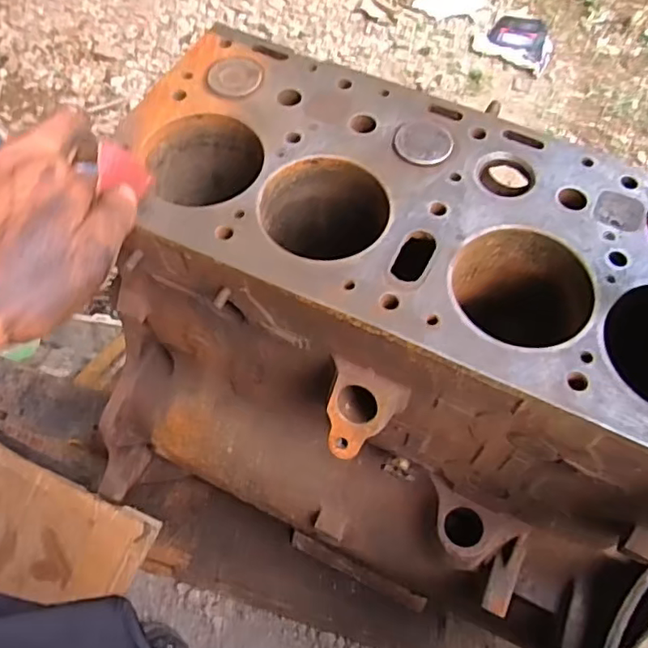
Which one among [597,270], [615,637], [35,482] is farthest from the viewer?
[35,482]

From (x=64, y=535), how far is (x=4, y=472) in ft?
0.341

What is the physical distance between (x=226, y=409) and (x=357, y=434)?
21.4 centimetres

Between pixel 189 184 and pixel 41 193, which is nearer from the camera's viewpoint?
pixel 41 193

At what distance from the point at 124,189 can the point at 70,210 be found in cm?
5.3

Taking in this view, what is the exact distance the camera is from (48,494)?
64.5 centimetres

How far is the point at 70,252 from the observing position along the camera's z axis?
27.1cm

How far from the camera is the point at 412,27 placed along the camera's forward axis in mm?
2120

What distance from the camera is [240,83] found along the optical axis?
1.335 feet

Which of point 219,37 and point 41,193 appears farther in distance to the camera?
point 219,37

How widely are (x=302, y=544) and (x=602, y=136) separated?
162.6cm

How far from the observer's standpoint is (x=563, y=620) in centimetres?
46.4

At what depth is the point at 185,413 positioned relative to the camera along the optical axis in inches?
22.71

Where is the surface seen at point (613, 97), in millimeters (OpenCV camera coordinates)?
(921, -717, 1864)

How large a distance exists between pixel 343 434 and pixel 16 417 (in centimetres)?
58.9

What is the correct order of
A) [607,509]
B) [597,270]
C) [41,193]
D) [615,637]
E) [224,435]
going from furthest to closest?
[224,435]
[615,637]
[607,509]
[597,270]
[41,193]

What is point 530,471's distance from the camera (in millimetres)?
373

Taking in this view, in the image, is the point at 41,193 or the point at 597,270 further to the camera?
the point at 597,270

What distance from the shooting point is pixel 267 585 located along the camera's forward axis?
692 millimetres

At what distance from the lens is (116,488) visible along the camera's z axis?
25.02 inches

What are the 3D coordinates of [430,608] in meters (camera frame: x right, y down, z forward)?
(0.123, 0.329, 0.660)

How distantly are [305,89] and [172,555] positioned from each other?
0.553m

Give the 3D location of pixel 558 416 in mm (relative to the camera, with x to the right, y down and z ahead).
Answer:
(122, 48, 299)
